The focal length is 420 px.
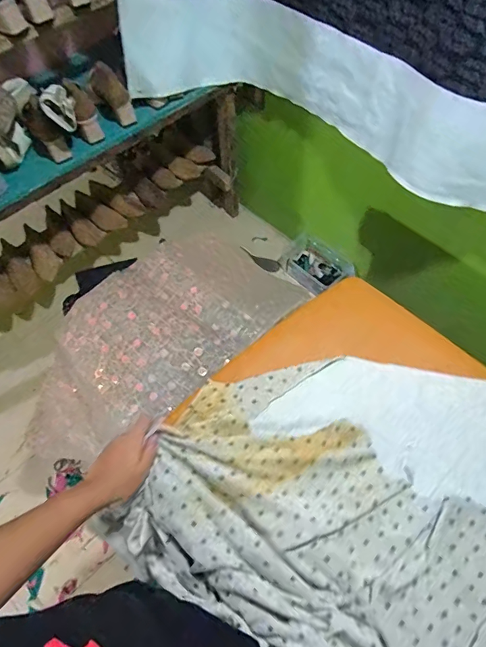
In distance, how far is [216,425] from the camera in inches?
23.13

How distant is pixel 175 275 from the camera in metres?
0.872

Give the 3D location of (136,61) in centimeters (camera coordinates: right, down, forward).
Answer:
(-27.0, -66.5, 107.2)

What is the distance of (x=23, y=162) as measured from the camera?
1.074 m

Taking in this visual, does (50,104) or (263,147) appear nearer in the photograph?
(50,104)

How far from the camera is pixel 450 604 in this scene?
0.504 meters

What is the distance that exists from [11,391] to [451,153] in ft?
4.622

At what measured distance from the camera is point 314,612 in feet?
1.561

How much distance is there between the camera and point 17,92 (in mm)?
1043

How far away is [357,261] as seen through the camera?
4.917 feet

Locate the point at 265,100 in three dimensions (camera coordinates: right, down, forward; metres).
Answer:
(0.071, -0.703, 1.327)

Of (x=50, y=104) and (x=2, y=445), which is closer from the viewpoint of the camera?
(x=50, y=104)

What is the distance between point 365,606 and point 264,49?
1266mm

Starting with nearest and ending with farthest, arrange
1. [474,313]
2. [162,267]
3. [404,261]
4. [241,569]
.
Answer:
1. [241,569]
2. [162,267]
3. [474,313]
4. [404,261]

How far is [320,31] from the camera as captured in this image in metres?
0.987

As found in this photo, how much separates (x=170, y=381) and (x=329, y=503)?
0.373 meters

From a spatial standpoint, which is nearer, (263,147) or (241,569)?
(241,569)

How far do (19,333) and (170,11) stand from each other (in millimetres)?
1161

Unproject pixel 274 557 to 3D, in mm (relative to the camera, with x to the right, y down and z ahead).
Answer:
(38, 280, 505)

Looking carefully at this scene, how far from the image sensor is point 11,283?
1334 millimetres

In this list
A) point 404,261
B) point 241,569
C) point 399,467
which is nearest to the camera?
point 241,569

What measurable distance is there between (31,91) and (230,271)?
70.1cm

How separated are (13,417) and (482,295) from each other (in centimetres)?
145.4
